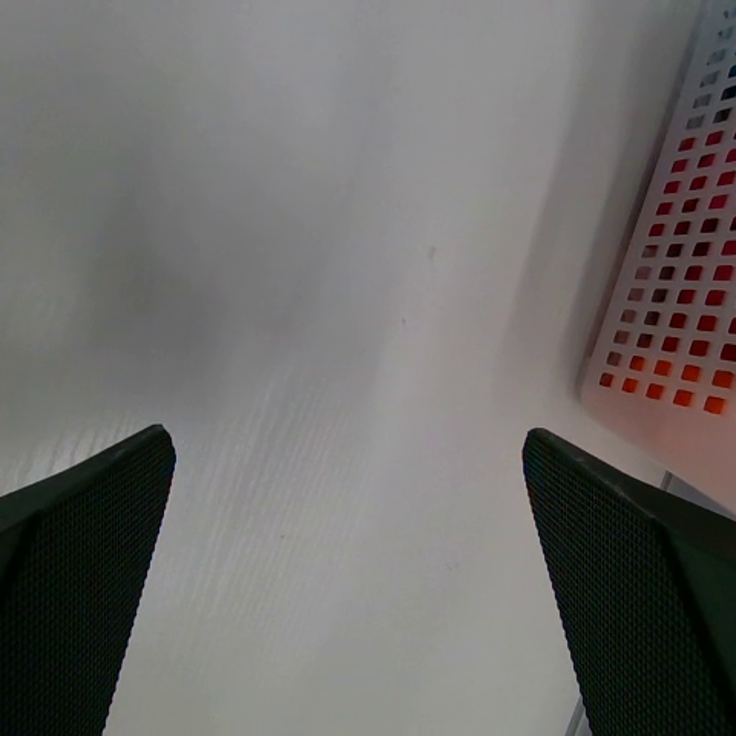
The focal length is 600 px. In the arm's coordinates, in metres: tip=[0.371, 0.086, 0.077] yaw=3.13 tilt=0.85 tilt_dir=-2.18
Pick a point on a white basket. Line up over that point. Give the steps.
White basket: pixel (706, 359)
Spot straight below the gripper: (246, 388)
Offset right in the picture ≈ 0.162 m
Offset up in the picture ≈ 0.005 m
Picture right, in the arm's axes = (cos(yaw), sin(yaw)) = (cos(3.13), sin(3.13)) = (-1.000, 0.012)
Picture up, in the arm's axes = (-sin(yaw), cos(yaw)) = (-0.012, -1.000)
Move = offset right * picture right + offset up * picture up = 0.162 * (-1.000, 0.012) + 0.005 * (-0.012, -1.000) = (-0.162, -0.003) m
New position = tip + move = (0.371, 0.086) + (-0.162, -0.003) = (0.209, 0.083) m
Distance to move = sqrt((-0.162)^2 + (-0.003)^2) = 0.162 m
Lined up before moving (within 0.02 m)? 0.162 >= 0.02, so no
